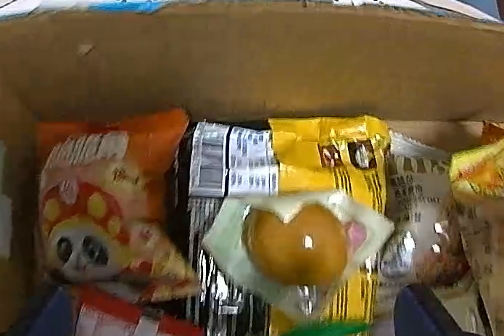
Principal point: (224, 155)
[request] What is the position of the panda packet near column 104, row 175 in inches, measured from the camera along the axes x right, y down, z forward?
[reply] (-2.0, 0.3, 7.2)
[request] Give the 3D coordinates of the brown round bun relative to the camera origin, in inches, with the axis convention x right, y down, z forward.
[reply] (1.3, 1.6, 7.1)
